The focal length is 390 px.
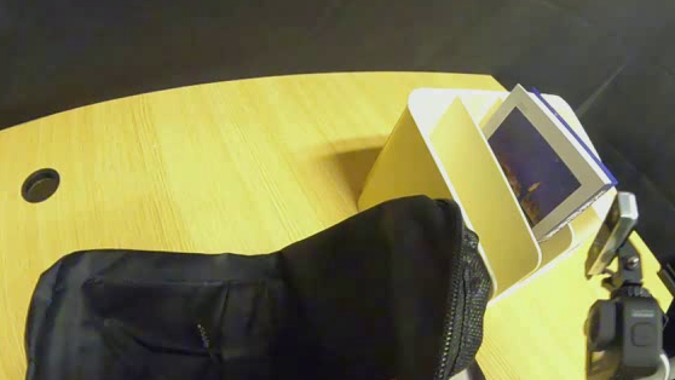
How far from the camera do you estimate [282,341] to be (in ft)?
1.06

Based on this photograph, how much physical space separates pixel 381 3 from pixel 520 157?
0.36m

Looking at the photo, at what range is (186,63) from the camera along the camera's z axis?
53.2cm

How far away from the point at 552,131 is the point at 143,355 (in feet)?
1.53

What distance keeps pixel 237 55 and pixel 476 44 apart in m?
0.48

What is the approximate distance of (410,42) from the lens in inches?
26.59

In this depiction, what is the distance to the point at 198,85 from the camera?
0.60 m

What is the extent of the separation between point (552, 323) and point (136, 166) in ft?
2.14

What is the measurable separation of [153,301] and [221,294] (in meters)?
0.07

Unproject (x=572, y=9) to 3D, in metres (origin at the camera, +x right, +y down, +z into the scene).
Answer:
(0.481, -0.480, 0.655)

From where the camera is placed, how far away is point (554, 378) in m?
0.42

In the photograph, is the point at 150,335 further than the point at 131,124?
No

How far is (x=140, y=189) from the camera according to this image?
45.8 centimetres

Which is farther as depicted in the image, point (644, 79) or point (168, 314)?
point (644, 79)

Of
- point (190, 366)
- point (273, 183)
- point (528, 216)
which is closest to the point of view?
point (190, 366)

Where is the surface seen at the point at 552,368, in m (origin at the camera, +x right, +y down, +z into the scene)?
(0.296, 0.283, 0.429)

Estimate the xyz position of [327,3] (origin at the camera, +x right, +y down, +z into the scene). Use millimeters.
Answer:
(-29, -316, 517)

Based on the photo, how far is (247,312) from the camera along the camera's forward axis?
1.106 ft

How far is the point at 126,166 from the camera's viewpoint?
47.5 centimetres

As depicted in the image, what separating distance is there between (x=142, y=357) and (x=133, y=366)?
12 millimetres

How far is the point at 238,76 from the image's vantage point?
61.6 cm

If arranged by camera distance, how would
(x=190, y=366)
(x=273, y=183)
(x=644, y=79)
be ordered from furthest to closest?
(x=644, y=79) > (x=273, y=183) > (x=190, y=366)
